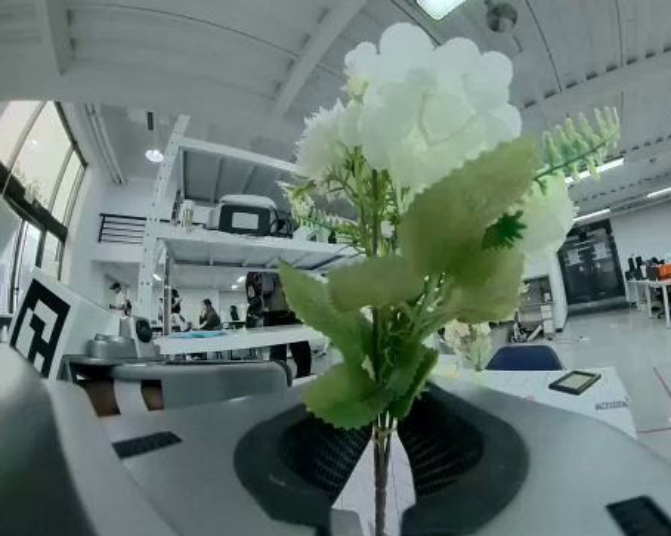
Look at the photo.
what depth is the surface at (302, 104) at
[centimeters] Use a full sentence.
The distance from the camera to the surface at (302, 104) is 175.6 cm.
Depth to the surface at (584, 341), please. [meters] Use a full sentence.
The distance from the camera to the surface at (584, 341) is 2.359 m.
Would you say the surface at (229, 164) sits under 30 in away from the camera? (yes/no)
no
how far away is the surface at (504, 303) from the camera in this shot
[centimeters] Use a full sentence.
Seen from the camera, the surface at (504, 303) lies at a depth of 6.5 cm.
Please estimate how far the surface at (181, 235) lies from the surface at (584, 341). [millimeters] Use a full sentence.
Between the surface at (181, 235) and the surface at (584, 341), the distance is 5455 mm.
